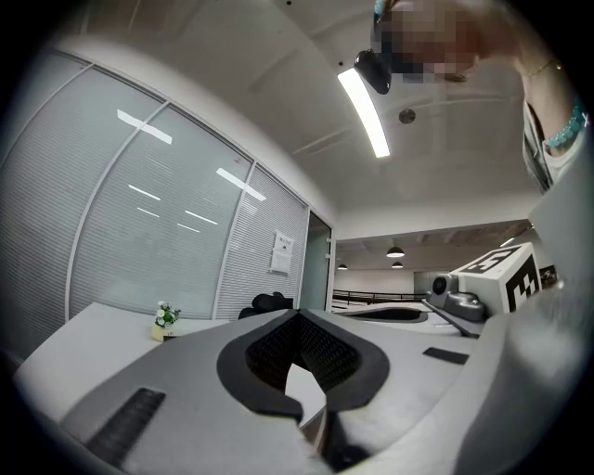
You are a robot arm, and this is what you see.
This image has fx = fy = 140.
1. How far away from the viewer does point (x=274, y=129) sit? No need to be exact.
183 centimetres
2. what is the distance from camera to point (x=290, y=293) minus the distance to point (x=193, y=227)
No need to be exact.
80 centimetres
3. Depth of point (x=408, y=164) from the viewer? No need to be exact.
232 centimetres
